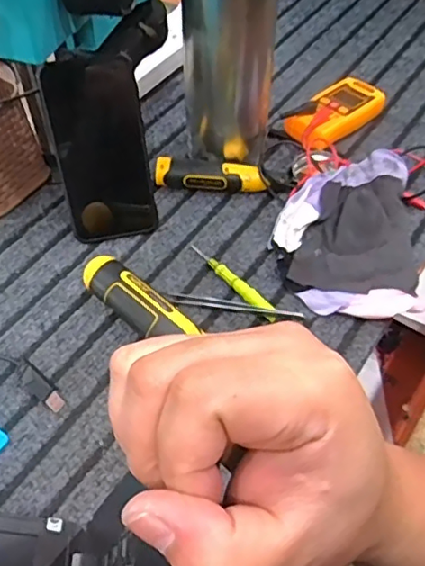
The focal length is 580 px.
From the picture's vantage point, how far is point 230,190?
590 millimetres

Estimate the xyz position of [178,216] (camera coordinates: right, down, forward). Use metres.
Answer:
(-0.034, -0.067, 0.579)

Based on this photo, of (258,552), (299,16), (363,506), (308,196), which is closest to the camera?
(258,552)

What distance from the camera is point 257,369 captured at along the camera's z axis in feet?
0.602

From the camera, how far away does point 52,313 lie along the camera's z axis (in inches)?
20.07

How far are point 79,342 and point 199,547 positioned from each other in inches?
13.44

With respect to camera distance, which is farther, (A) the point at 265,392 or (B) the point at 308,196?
(B) the point at 308,196

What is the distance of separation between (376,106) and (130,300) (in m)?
0.381

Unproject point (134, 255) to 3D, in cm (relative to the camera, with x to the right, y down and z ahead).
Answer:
(-7.5, -2.7, 55.1)

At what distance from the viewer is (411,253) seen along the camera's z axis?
0.529 metres

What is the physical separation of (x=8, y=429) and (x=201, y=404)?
1.049 ft

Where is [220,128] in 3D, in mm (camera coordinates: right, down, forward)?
(7, -155, 582)

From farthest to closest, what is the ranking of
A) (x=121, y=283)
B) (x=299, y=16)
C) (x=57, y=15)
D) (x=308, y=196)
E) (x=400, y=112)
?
(x=299, y=16), (x=400, y=112), (x=308, y=196), (x=121, y=283), (x=57, y=15)

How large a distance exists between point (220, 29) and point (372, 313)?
279mm

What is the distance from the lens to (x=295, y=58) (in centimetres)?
76.0

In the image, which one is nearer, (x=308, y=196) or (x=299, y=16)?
(x=308, y=196)

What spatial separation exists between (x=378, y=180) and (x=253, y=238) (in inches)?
5.03

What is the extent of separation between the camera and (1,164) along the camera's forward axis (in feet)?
1.788

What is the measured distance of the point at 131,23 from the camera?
527mm

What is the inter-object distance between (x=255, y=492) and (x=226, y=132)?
45.0 cm

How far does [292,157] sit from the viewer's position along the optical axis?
2.057 feet

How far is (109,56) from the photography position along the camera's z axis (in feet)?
1.719

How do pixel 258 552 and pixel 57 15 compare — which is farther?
pixel 57 15
